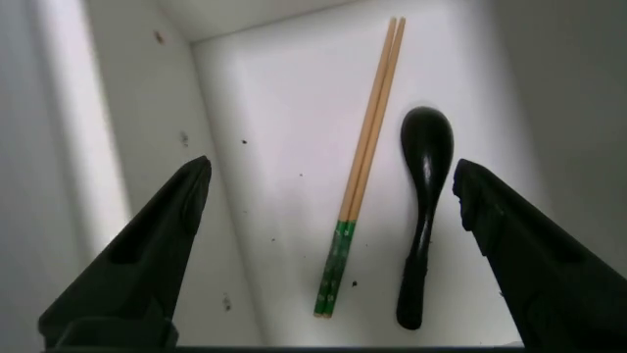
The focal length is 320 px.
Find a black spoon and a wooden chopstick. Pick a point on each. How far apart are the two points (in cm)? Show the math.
Black spoon: at (425, 131), depth ~ 21.9 cm
Wooden chopstick: at (379, 77), depth ~ 22.7 cm
Difference in the image plane ~ 5.0 cm
Depth difference = 22.7 - 21.9 = 0.8 cm
Distance = sqrt(difference in the image plane**2 + depth difference**2) = sqrt(5.0**2 + 0.8**2) = 5.1 cm
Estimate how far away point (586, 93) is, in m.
0.215
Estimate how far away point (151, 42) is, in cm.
17.6
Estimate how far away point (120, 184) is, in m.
0.118
